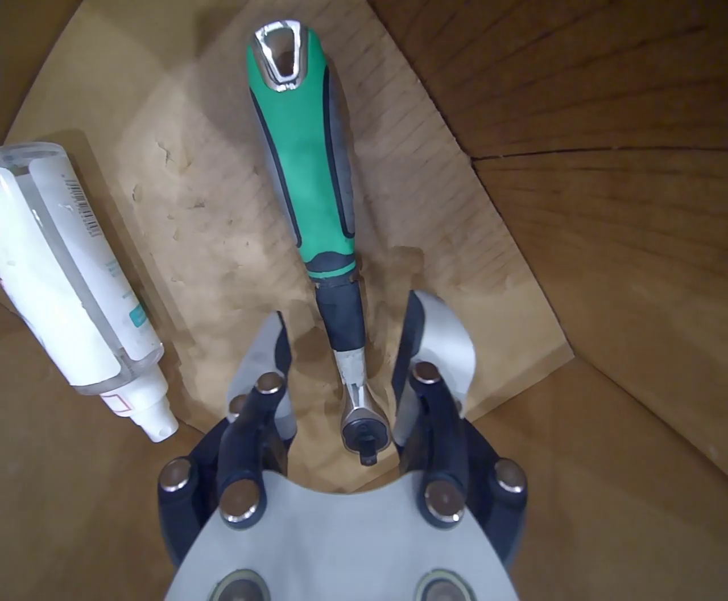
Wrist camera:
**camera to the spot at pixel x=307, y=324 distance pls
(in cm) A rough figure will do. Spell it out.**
fifteen centimetres

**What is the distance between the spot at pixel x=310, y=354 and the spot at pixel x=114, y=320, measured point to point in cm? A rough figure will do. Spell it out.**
nine centimetres

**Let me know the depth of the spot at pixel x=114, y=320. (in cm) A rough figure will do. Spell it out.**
eleven centimetres

